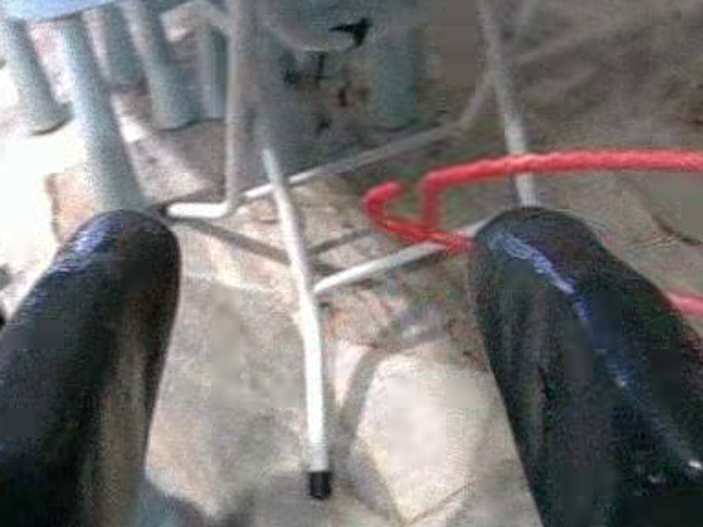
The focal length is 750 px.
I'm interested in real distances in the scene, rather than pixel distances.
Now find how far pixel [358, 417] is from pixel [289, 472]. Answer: About 4.6 in.
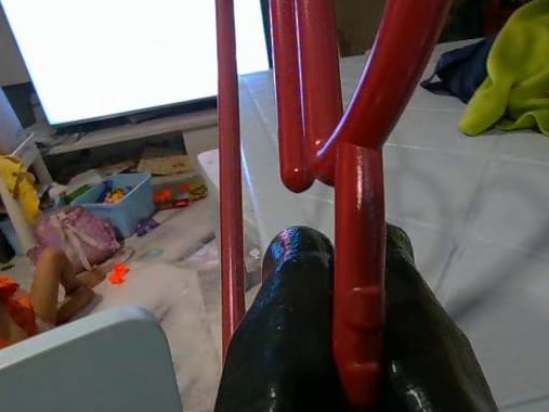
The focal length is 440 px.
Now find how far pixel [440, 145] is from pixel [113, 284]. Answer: About 56.9 in.
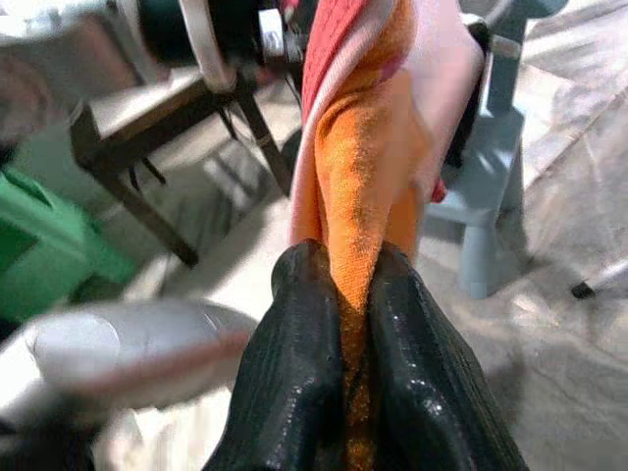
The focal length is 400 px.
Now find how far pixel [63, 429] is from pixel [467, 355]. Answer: About 11.9 in.
